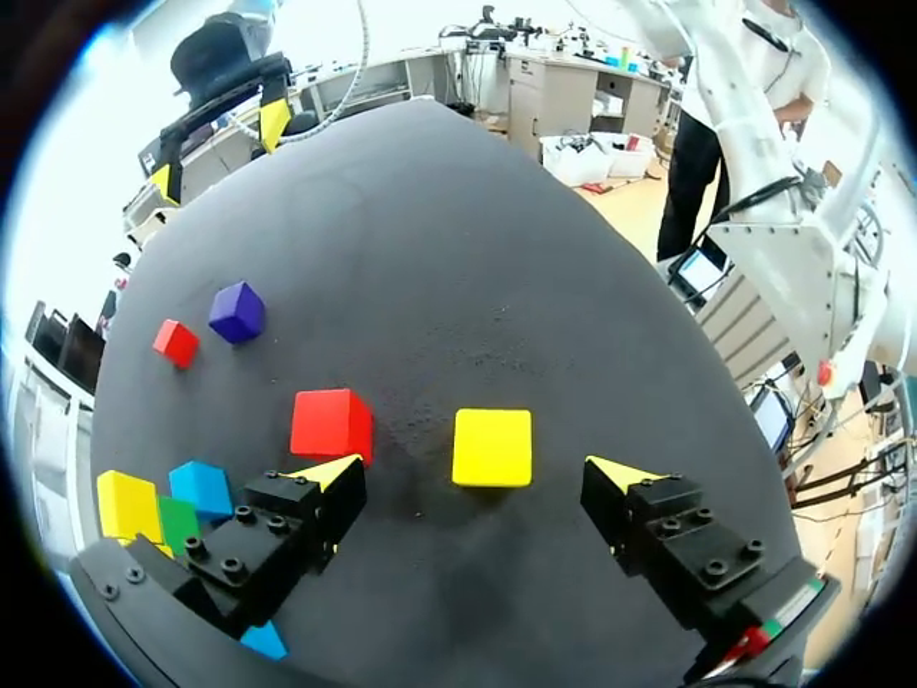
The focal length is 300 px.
need width of the loose yellow cube at <490, 449> Answer: 32 mm.
What is the direct line distance between the red cube at <331, 424> and the loose yellow cube at <490, 449>? Answer: 70 mm.
depth of the loose yellow cube at <490, 449> Answer: 116 mm.
